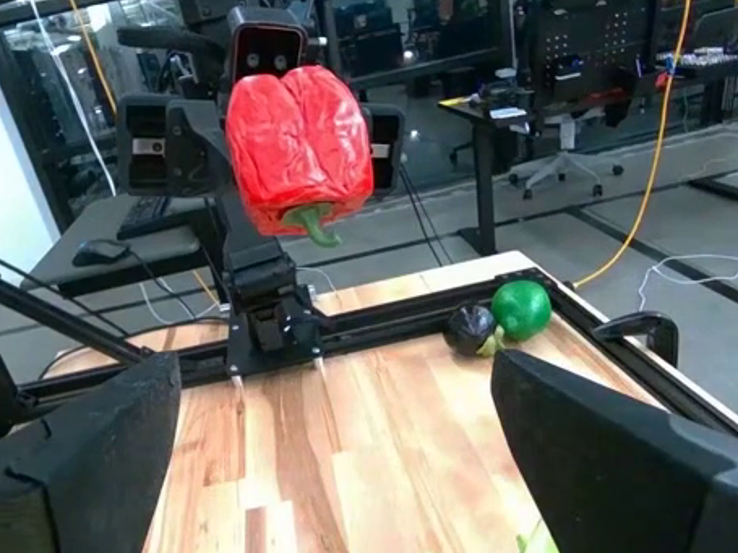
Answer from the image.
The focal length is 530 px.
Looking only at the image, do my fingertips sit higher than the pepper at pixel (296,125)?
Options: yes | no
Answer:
no
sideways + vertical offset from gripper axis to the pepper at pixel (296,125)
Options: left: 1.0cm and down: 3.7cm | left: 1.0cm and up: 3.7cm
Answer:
left: 1.0cm and up: 3.7cm
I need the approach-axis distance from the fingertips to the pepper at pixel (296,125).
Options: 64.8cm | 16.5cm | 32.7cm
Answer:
16.5cm
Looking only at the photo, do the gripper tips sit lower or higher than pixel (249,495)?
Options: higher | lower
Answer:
higher
